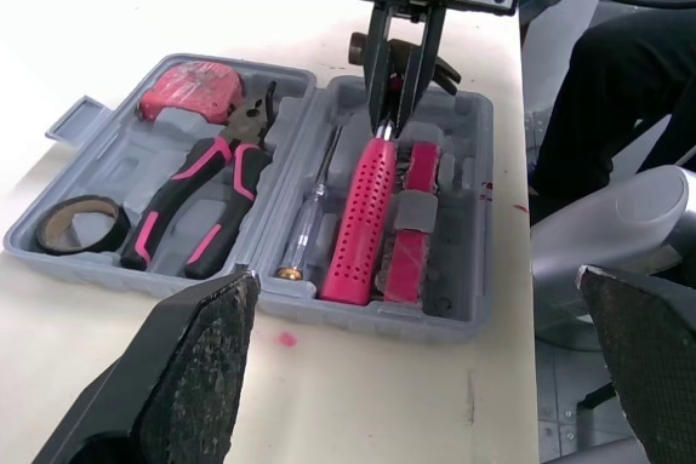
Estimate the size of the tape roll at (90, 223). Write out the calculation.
True span ≈ 4.4 cm
Edges: (37, 228), (127, 221)
Span in the image = √((127 - 37)² + (228 - 221)²) = 90 px
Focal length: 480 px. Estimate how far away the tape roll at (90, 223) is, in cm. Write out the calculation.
Distance from the camera = focal length × true span / span in the image = 480 × 4.4 / 90 = 23.5 cm
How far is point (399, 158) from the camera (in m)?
0.299
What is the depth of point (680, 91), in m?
0.809
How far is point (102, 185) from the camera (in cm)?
26.6
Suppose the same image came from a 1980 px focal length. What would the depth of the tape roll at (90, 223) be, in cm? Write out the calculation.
Distance from the camera = focal length × true span / span in the image = 1980 × 4.4 / 90 = 96.8 cm
